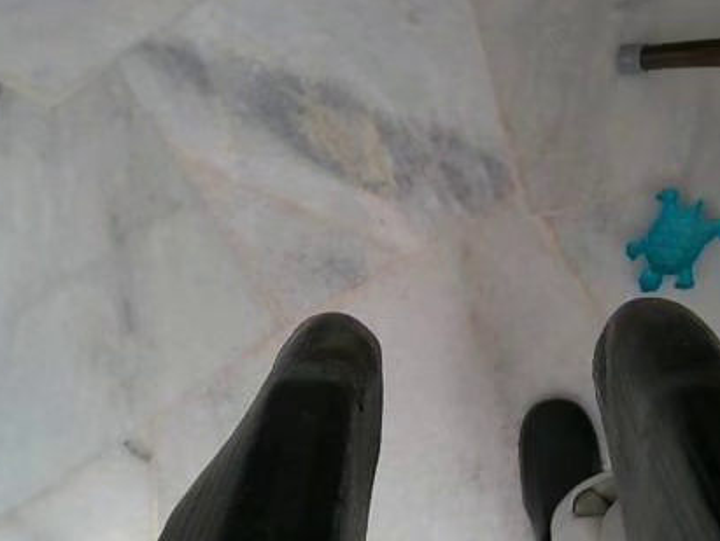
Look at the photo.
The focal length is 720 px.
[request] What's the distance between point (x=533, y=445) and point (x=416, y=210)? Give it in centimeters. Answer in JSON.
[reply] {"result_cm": 22.8}
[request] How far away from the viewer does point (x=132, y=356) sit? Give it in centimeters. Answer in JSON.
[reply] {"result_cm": 68.5}
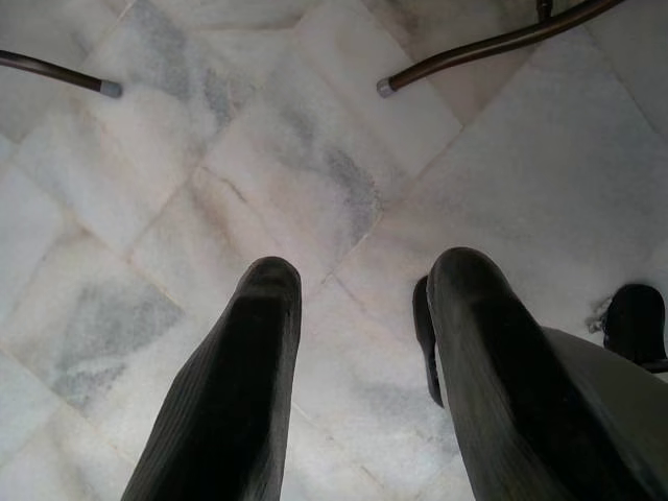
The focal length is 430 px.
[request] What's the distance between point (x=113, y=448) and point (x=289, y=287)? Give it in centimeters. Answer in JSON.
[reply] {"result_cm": 75.4}
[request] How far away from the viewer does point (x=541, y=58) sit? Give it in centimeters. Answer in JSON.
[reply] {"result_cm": 61.4}
